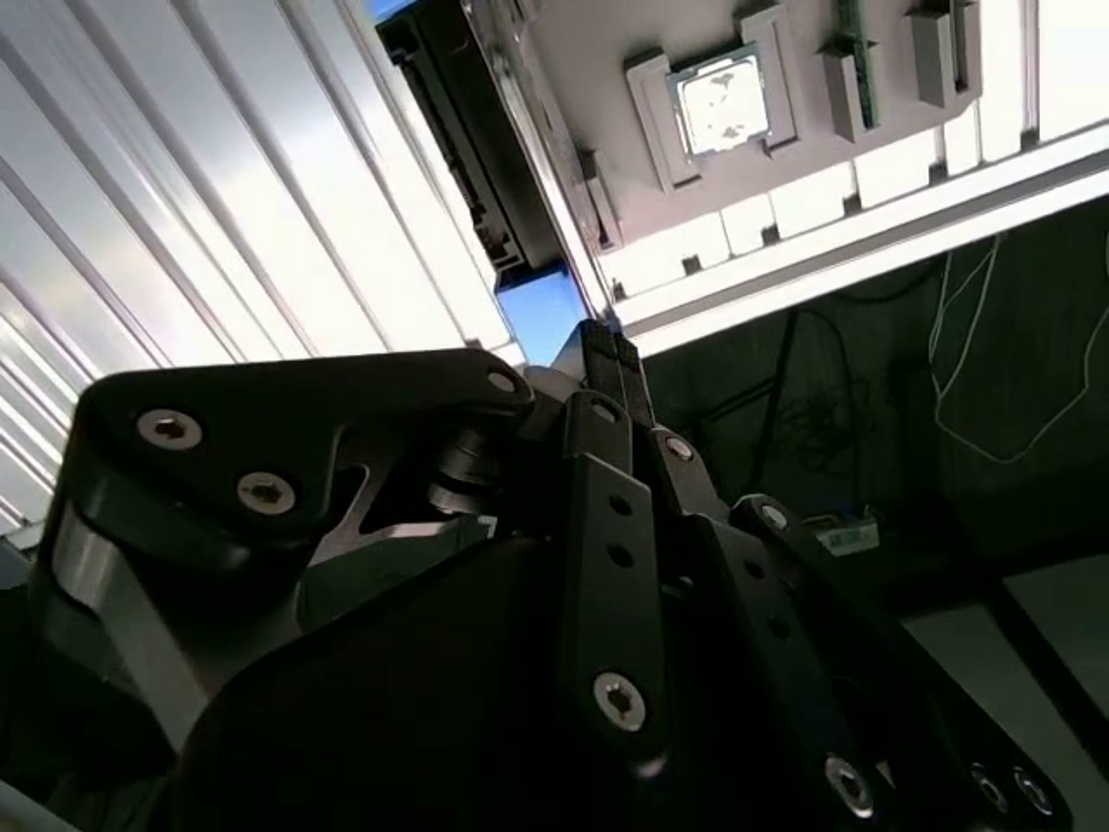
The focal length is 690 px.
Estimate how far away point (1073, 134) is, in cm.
30.8
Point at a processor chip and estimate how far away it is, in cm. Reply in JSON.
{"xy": [718, 94], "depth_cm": 27.9}
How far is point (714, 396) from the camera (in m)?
1.364
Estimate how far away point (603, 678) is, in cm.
6.7
